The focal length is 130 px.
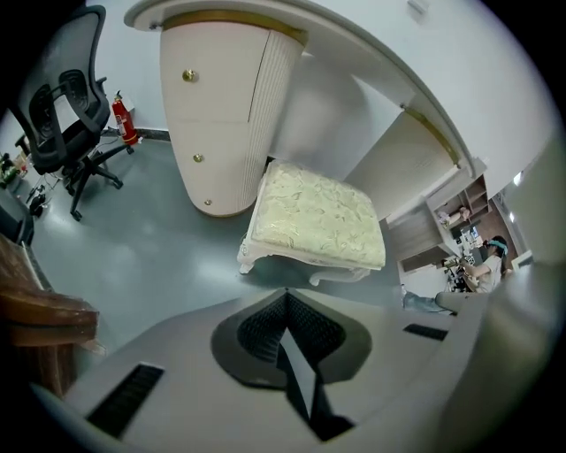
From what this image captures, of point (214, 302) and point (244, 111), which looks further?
point (214, 302)

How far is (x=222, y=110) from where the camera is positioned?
219 millimetres

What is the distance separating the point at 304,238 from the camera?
8.88 inches

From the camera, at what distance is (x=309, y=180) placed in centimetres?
30.3

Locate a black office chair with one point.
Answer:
(63, 116)

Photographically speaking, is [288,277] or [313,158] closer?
[288,277]

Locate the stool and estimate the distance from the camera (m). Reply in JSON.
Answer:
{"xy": [317, 218], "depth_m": 0.254}

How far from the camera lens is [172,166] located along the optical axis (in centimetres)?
64.0

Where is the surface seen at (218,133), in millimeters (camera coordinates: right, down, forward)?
(-154, -222, 264)

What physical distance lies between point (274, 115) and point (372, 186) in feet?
1.372

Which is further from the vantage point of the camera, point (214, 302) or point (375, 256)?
point (214, 302)

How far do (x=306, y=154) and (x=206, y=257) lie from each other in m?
0.785

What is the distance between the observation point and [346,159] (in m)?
0.741

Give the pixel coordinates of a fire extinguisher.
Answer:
(123, 119)

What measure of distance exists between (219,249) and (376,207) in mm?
679

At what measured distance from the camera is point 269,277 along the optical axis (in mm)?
553

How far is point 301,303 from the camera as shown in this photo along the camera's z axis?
0.282ft

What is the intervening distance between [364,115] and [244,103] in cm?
64.3

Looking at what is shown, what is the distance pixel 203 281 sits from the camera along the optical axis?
0.462m

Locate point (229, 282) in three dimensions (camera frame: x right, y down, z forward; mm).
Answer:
(-217, 232, 494)
